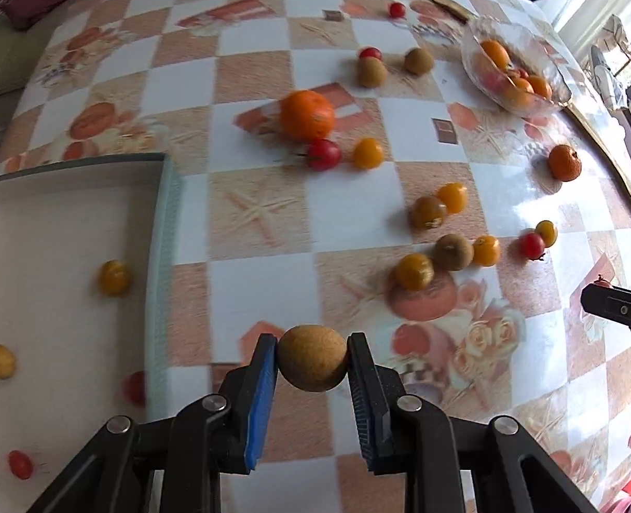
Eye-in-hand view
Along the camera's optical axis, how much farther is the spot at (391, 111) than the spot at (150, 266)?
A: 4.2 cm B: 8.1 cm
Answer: B: 8.1 cm
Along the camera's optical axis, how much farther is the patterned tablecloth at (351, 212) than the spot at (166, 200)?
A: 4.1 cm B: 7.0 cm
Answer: A: 4.1 cm
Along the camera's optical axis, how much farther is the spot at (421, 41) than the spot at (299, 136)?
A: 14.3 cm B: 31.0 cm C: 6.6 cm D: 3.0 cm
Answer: C: 6.6 cm
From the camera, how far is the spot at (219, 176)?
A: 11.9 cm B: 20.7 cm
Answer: B: 20.7 cm
